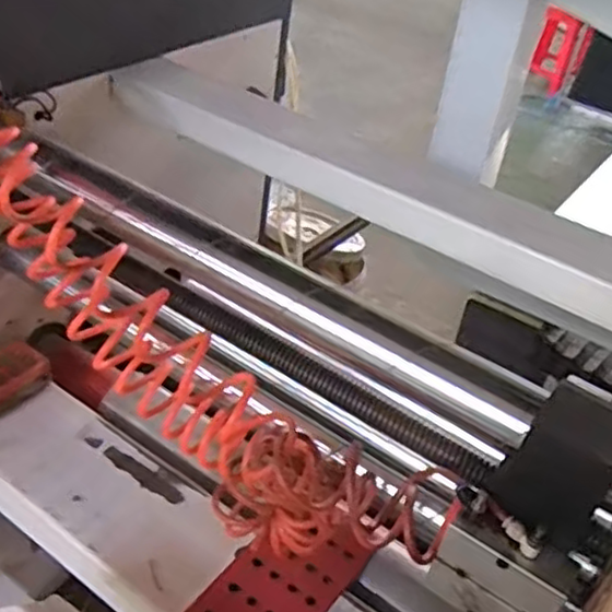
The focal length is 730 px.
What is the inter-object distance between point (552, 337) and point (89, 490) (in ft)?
3.268

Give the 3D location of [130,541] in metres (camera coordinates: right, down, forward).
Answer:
(-0.203, 0.272, 0.823)

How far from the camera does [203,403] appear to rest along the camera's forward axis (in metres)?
0.764

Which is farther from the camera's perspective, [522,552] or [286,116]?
[286,116]

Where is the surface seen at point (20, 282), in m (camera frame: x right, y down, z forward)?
(-0.409, -0.034, 1.027)

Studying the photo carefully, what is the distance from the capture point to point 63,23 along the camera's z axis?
1009 millimetres

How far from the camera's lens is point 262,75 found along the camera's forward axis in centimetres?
125.6

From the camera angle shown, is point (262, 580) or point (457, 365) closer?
point (457, 365)

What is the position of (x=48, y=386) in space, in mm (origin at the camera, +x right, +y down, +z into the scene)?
(-359, 112, 997)

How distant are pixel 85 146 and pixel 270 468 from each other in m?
0.557

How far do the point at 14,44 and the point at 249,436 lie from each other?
0.631 m

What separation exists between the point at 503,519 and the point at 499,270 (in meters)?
0.308

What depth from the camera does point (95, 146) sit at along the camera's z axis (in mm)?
1029

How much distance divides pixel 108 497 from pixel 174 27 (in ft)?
2.300

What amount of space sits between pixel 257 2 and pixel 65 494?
2.683 ft

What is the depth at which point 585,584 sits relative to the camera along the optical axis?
1.900ft

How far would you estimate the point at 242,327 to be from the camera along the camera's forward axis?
2.766ft

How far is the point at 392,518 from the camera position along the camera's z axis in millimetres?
667

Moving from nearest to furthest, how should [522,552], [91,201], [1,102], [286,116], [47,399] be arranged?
[522,552] → [91,201] → [1,102] → [47,399] → [286,116]

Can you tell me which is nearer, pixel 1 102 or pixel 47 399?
pixel 1 102

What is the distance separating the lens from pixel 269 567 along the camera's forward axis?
81.1 cm

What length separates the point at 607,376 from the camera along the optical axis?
56.60 inches

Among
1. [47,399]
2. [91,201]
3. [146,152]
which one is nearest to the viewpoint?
[91,201]
